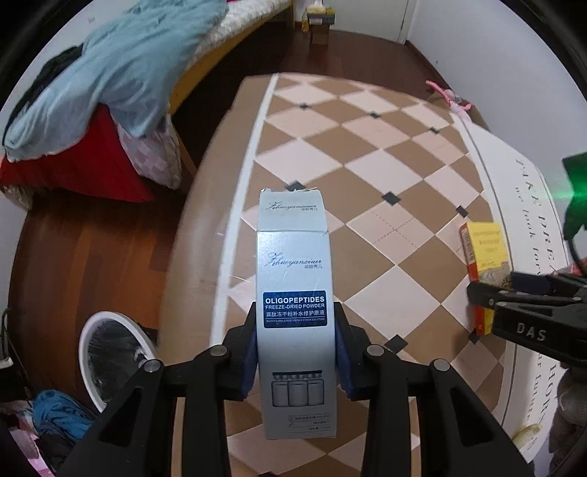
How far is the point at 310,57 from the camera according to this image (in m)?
1.059

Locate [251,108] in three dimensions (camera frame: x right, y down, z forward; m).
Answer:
(-0.051, -0.164, 0.222)

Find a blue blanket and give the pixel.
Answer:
(121, 62)

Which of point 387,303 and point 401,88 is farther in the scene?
point 401,88

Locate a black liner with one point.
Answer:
[114,360]

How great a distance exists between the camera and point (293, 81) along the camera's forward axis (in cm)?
24.4

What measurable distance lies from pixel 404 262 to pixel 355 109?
0.188 meters

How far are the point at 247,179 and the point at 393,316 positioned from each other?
0.161 m

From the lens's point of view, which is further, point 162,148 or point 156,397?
point 162,148

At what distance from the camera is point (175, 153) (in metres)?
0.427

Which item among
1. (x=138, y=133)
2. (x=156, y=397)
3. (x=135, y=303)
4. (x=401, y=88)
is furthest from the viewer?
(x=401, y=88)

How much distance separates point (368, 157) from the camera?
197 mm

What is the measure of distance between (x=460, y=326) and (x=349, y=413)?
4.49 inches

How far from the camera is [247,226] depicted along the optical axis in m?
0.171

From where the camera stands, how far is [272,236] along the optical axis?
9.9cm

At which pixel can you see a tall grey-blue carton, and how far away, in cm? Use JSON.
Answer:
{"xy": [294, 279], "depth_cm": 9.3}

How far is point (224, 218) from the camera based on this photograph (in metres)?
0.173

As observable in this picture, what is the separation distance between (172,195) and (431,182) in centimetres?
76.5

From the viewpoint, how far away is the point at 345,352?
0.076 metres

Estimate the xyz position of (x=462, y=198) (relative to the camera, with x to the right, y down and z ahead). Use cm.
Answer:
(17.5, -5.4, 18.5)
